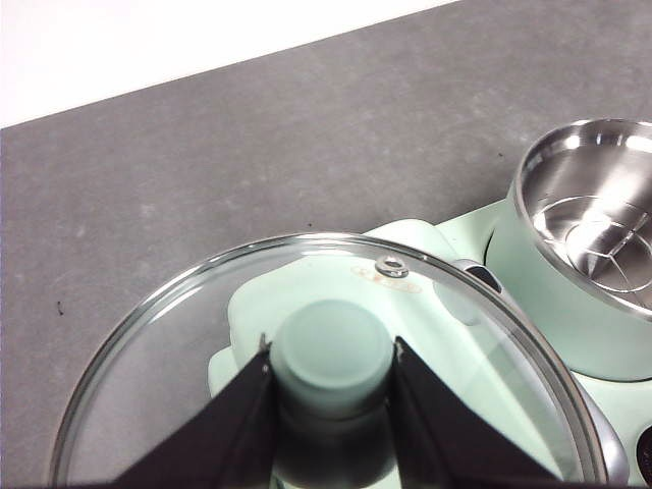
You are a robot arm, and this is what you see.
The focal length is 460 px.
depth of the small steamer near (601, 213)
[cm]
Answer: About 34.9 centimetres.
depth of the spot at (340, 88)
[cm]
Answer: About 57.5 centimetres.
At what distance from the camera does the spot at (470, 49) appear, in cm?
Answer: About 61.7 centimetres.
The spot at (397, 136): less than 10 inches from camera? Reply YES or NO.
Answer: NO.
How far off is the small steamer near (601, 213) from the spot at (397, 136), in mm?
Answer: About 239 millimetres.
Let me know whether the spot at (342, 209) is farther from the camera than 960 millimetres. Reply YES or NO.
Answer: NO.
